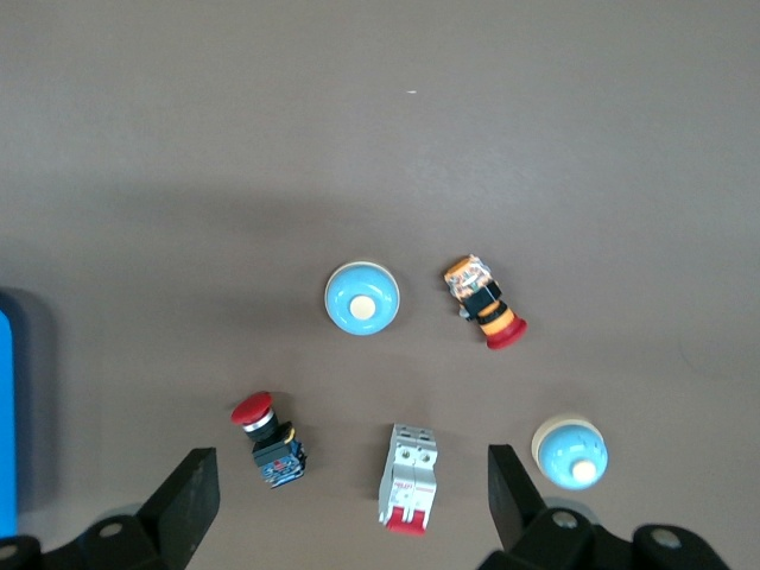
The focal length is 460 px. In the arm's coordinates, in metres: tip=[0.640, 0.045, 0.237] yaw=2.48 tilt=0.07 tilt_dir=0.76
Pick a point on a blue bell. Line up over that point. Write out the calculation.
Blue bell: at (362, 296)
Going straight down, the gripper lands at: (369, 315)
Offset right in the picture ≈ -0.004 m
Offset up in the picture ≈ 0.016 m
Picture right, in the arm's axes = (cos(yaw), sin(yaw)) = (cos(2.48), sin(2.48)) = (-0.789, 0.614)
Picture up, in the arm's axes = (-sin(yaw), cos(yaw)) = (-0.614, -0.789)
Move = offset right × picture right + offset up × picture up = -0.004 × (-0.789, 0.614) + 0.016 × (-0.614, -0.789) = (-0.007, -0.015) m
Target = tip + move = (0.640, 0.045) + (-0.007, -0.015) = (0.633, 0.030) m
Distance to move = √((-0.007)² + (-0.015)²) = 0.017 m
Lined up before moving (within 0.02 m)? 0.017 < 0.02, so yes
